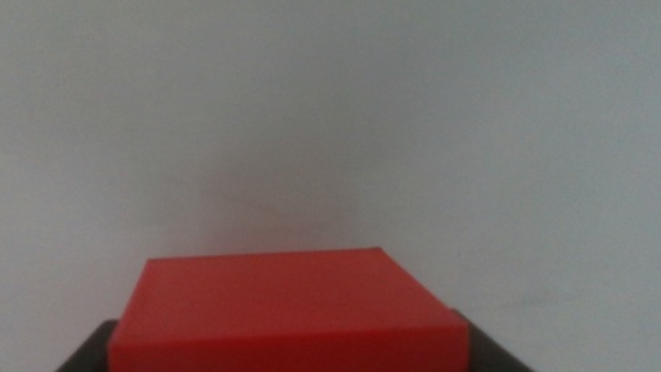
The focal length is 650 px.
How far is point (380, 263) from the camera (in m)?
0.145
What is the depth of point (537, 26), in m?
0.169
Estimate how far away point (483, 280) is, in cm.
17.2
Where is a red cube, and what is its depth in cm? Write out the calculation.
Location: (290, 352)
Endpoints: (108, 357), (467, 353)
Span in pixels = sqrt((467 - 108)^2 + (357 - 353)^2) = 359 px
Actual span ≈ 5.3 cm
Depth = focal length * actual span / span in pixels = 650 * 5.3 / 359 = 9.6 cm
